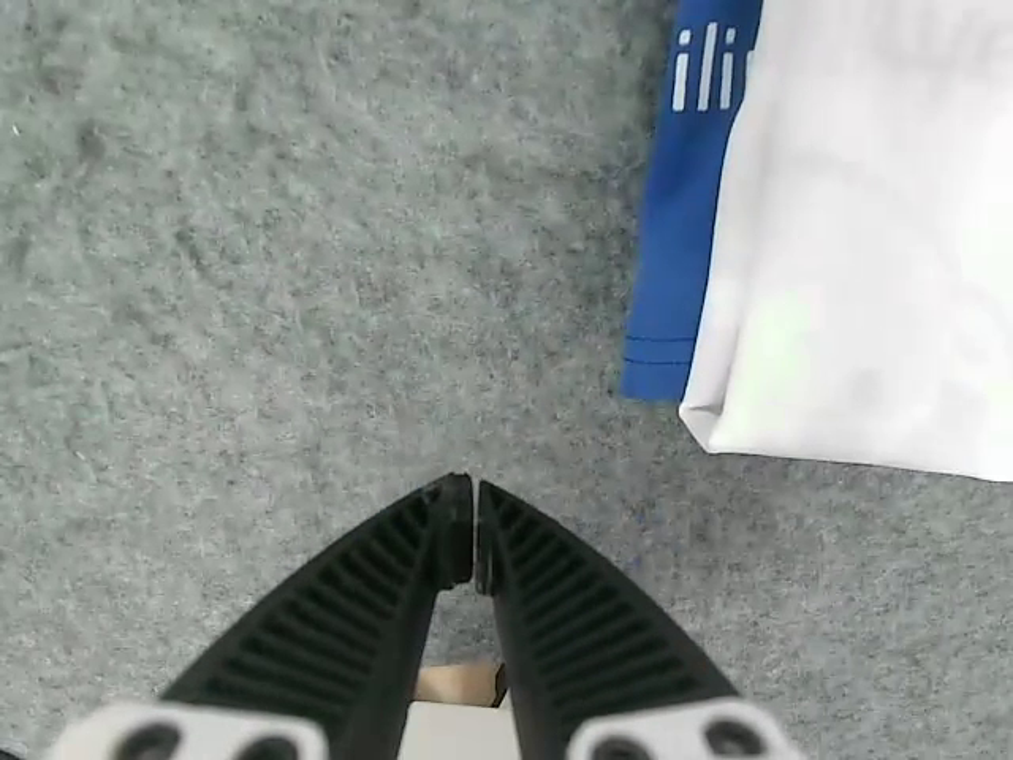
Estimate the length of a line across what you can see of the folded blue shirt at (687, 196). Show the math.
Physical span: about 1.9 cm
Edge pixels: (647, 189), (718, 203)
Span in pixels = sqrt((718 - 647)^2 + (203 - 189)^2) = 72 px
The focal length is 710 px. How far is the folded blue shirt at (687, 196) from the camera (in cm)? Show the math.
Distance from the camera = focal length * physical span / span in pixels = 710 * 1.9 / 72 = 18.7 cm
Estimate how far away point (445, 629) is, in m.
0.264
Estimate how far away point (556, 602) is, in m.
0.100
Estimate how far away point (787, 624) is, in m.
0.262
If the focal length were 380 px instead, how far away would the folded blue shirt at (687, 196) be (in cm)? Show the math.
Distance from the camera = focal length * physical span / span in pixels = 380 * 1.9 / 72 = 10.0 cm
